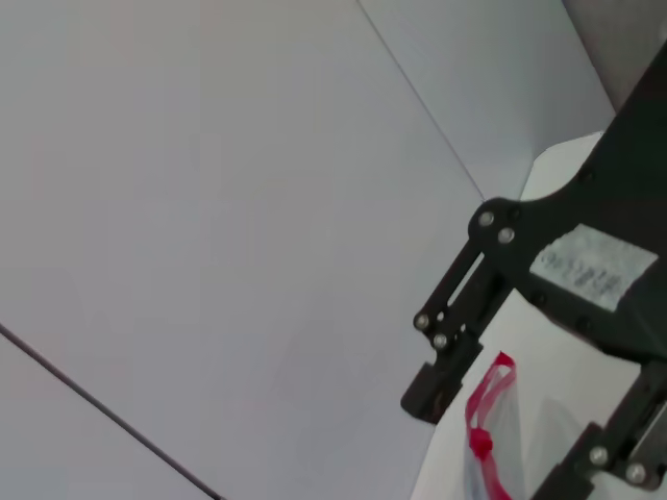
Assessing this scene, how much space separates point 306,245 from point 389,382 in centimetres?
13.7

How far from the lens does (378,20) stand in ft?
1.914

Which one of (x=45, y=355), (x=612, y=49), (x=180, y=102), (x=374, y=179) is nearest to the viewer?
(x=45, y=355)

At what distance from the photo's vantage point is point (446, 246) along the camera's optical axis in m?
0.609

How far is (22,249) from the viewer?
0.326 meters

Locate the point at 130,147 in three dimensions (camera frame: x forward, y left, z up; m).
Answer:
(0.379, 0.116, 0.063)

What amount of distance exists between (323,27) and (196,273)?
248mm

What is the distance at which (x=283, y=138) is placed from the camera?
472mm

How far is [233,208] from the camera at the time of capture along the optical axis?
1.401 ft

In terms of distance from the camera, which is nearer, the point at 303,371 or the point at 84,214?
the point at 84,214

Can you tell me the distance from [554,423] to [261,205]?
27.4 centimetres

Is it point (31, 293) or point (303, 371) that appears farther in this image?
point (303, 371)

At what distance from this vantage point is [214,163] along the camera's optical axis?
0.421m

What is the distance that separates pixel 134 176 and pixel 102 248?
0.162 feet

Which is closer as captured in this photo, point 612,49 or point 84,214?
point 84,214

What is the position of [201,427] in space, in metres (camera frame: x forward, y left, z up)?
(0.384, 0.075, -0.105)

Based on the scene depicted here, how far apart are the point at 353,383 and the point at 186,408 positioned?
5.90 inches

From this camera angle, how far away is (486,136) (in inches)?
27.45

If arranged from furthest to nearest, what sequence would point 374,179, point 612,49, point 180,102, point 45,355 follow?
1. point 612,49
2. point 374,179
3. point 180,102
4. point 45,355

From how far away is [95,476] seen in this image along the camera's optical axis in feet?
1.091

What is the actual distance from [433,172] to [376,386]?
0.730ft

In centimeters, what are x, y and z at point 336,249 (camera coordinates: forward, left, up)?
(49.5, -0.7, 0.3)

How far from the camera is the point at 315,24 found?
517 millimetres
